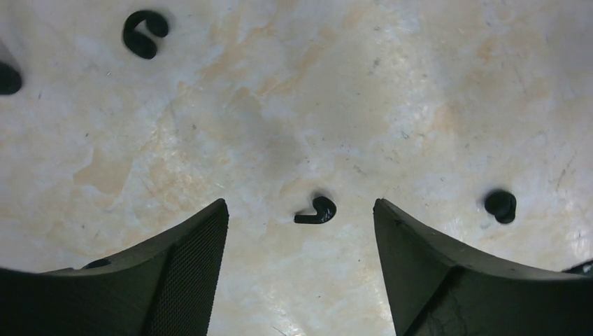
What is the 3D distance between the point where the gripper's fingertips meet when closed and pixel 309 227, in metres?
0.082

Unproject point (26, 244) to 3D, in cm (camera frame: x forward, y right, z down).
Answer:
(21.4, -19.7, 5.5)

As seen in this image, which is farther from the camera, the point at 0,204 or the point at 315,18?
the point at 0,204

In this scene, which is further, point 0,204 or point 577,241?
point 577,241

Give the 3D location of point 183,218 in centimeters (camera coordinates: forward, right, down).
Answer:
(21.6, -8.5, 3.6)

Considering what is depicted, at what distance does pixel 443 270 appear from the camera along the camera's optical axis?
0.256 ft

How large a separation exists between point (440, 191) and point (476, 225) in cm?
4.6

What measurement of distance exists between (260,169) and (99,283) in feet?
0.513

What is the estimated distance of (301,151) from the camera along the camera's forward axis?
0.205m

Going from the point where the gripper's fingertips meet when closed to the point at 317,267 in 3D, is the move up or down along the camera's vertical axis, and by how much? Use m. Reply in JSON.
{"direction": "down", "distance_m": 0.059}

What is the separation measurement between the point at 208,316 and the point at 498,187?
8.68 inches

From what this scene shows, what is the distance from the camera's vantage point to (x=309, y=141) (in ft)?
0.668

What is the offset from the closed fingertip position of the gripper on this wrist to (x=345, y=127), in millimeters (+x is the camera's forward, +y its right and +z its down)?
(53, 30, -46)

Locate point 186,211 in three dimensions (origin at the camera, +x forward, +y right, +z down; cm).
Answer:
(21.4, -8.2, 3.1)

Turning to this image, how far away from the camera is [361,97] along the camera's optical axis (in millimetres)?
196

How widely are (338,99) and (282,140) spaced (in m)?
0.045

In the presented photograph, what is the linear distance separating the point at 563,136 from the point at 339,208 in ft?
0.561

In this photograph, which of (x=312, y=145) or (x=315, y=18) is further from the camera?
(x=312, y=145)

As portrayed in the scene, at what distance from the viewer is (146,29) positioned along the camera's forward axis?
16.9 cm

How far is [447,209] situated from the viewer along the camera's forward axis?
23.0 centimetres

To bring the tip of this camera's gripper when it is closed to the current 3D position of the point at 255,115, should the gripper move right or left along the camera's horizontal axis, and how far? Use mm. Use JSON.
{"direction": "left", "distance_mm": 30}

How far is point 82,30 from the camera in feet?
0.560

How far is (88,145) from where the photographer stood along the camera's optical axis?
7.61 inches

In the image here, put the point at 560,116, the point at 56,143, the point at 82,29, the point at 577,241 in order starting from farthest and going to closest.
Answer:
1. the point at 577,241
2. the point at 560,116
3. the point at 56,143
4. the point at 82,29

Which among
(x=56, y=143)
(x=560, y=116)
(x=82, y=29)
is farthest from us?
(x=560, y=116)

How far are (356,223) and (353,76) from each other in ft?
0.351

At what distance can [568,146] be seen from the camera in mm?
220
